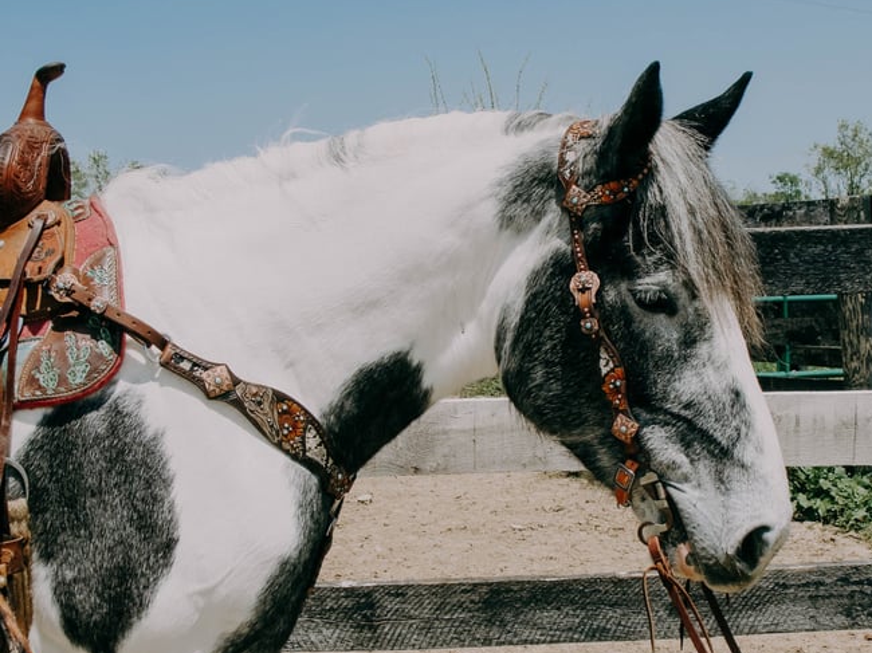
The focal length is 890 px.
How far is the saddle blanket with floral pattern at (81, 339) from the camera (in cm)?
159.8
